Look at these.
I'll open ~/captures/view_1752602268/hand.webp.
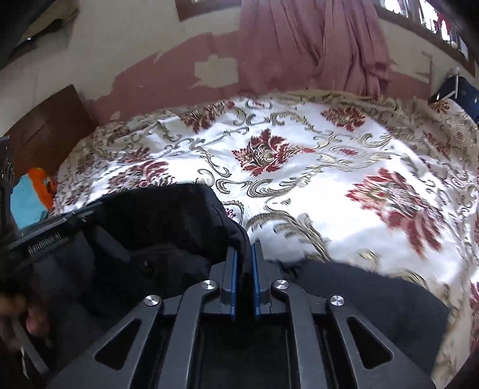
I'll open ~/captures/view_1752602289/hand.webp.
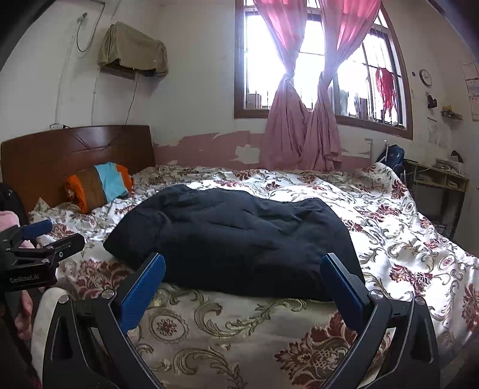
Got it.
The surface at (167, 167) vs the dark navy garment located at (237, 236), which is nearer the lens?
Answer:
The dark navy garment located at (237, 236).
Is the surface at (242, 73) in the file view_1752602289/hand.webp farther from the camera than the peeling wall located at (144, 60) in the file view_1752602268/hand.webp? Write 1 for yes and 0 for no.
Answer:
1
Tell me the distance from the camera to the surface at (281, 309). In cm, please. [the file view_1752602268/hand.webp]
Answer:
6.6 centimeters.
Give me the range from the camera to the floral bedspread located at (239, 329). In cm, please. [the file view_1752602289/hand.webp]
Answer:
24.1 centimeters.
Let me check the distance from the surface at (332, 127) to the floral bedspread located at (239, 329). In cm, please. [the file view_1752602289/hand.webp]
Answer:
152.0 centimeters.
